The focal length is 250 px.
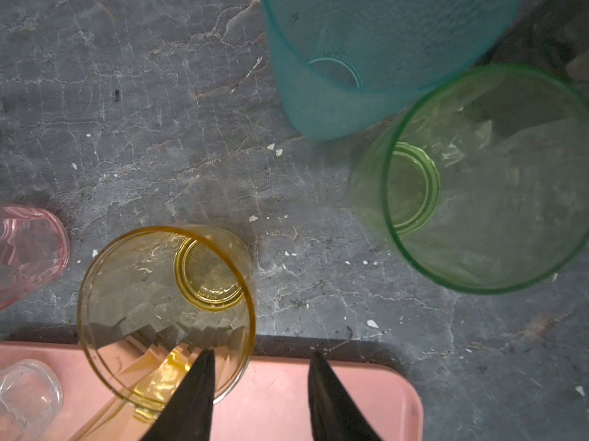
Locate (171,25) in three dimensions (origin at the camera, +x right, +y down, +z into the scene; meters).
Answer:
(-0.094, -0.139, 0.177)

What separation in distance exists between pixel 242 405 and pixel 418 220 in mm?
199

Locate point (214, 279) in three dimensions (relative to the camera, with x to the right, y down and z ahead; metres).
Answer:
(-0.067, 0.045, 0.195)

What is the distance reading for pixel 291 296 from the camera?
0.20 m

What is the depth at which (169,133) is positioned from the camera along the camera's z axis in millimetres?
184

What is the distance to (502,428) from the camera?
22.0cm

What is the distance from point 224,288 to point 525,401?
9.76 inches

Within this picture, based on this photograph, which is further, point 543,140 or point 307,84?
point 543,140

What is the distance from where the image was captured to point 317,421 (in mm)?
82

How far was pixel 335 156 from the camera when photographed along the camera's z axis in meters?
0.19

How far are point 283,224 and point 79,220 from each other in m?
0.17

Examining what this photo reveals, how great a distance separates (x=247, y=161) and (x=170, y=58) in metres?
0.10

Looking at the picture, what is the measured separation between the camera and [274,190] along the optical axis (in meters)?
0.19

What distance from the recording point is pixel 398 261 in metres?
0.20

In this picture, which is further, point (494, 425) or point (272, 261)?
point (494, 425)

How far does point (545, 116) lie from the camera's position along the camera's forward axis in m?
0.12

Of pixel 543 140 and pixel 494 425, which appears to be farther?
pixel 494 425

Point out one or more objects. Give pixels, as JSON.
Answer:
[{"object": "bright green tumbler", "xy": [496, 179]}, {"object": "teal tumbler", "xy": [363, 76]}, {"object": "short amber tumbler", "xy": [152, 297]}]
